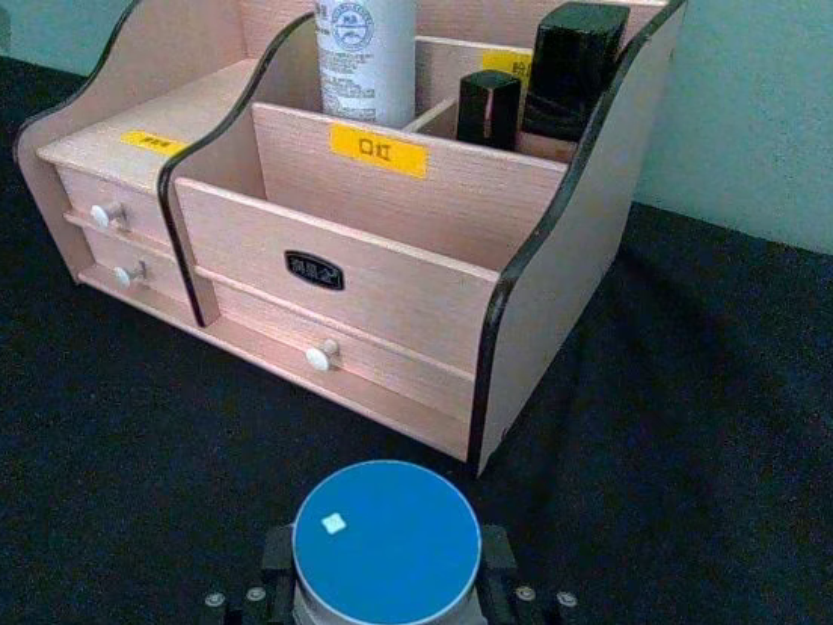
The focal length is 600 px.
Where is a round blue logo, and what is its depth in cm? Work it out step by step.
Location: (353, 26)
Opposite edges: (332, 27), (373, 27)
Span in pixels = 373 − 332 = 41 px
True span ≈ 1.7 cm
Depth = focal length × true span ÷ span in pixels = 600 × 1.7 ÷ 41 = 24.9 cm
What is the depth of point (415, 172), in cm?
25.8
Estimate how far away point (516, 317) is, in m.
0.206
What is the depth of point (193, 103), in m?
0.357
